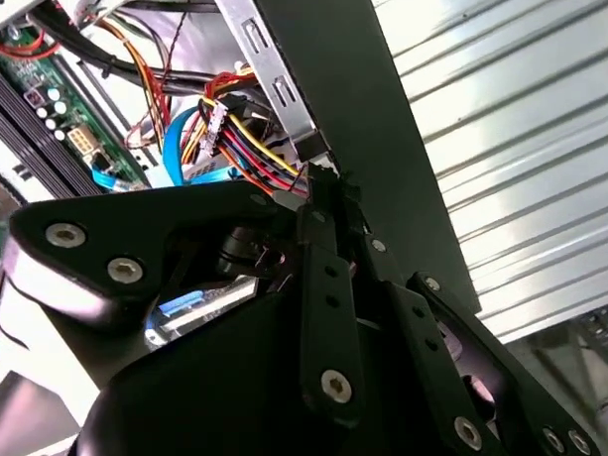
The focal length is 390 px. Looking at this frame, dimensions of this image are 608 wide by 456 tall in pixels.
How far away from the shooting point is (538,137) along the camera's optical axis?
1.147ft

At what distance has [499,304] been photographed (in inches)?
17.48

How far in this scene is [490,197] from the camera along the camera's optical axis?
0.38 meters

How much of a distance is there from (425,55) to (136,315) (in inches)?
12.15

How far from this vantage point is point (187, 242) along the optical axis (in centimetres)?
9.3

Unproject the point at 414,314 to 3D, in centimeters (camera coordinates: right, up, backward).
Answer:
(2.6, -2.0, -9.3)

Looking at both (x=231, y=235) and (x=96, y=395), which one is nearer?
(x=96, y=395)

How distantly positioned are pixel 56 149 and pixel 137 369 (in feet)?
0.98

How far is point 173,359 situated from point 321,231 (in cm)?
6.0

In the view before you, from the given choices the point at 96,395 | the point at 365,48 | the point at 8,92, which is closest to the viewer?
the point at 96,395

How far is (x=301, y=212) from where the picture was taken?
0.389ft

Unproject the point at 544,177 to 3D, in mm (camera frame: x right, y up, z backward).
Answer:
(228, 48, -371)

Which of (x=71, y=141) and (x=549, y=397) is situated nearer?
(x=549, y=397)

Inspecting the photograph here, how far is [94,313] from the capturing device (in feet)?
0.21

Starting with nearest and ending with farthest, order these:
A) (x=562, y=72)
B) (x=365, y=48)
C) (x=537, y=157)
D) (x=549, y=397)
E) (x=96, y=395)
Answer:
(x=96, y=395) < (x=549, y=397) < (x=365, y=48) < (x=562, y=72) < (x=537, y=157)

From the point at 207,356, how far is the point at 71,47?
22.8 cm

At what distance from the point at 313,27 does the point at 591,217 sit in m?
0.39

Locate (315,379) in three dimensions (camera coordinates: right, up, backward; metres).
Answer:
(0.002, -0.024, -0.064)

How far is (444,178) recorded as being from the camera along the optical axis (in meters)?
0.37

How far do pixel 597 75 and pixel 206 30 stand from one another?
320 mm

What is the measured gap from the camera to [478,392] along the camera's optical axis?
0.332ft

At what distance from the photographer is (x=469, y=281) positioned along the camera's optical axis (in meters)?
0.20

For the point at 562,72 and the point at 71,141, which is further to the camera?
the point at 562,72
